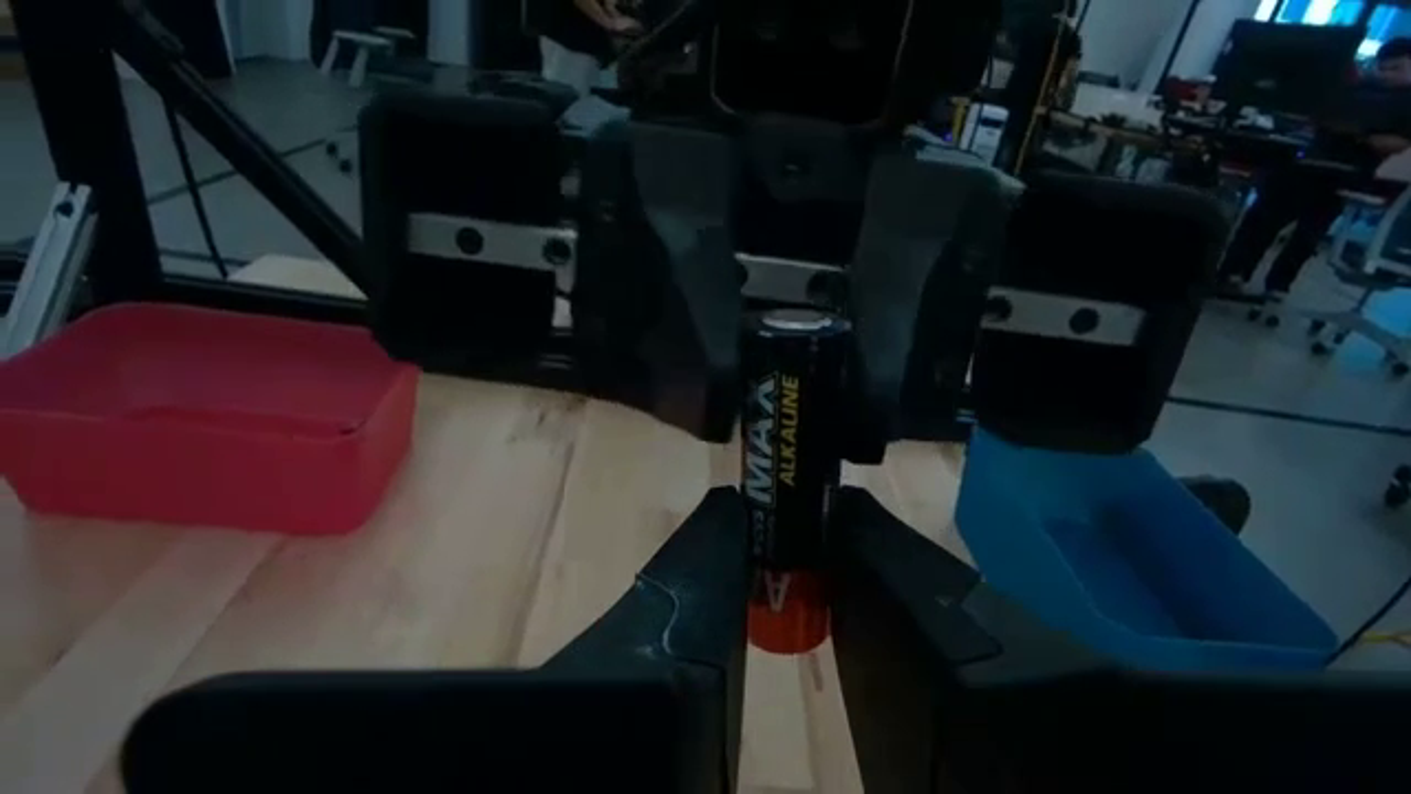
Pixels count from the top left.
Along the camera axes (x right, y down, z forward), how far is the battery from the camera in each direction? Give signed values in cm.

(1.0, -0.8, 8.7)

